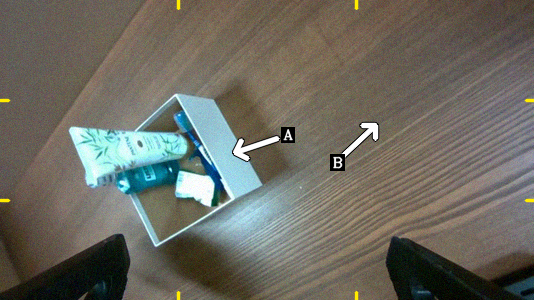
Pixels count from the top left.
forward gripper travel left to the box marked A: 345 millimeters
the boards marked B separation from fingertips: 354 millimeters
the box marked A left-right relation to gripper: Left
